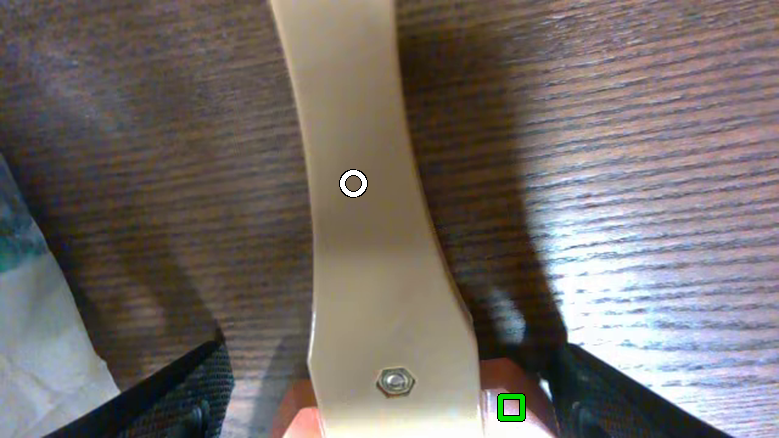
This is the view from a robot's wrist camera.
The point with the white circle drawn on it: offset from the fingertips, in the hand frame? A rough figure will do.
Estimate: 0 centimetres to the left, 5 centimetres up and 1 centimetre back.
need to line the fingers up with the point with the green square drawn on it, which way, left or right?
Right, that's it.
